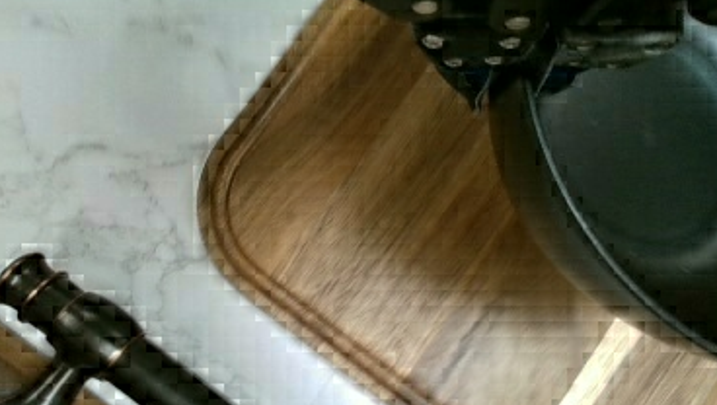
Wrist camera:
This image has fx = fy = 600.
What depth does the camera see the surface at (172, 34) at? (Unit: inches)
Looks like 13.2 in.

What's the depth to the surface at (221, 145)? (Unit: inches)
Around 12.3 in.

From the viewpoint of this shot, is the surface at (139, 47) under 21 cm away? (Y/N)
N

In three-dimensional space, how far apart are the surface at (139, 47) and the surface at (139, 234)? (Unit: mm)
Around 102 mm.

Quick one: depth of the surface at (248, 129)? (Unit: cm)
Around 31.4 cm.

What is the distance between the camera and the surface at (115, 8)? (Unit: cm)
Roughly 33.4 cm.

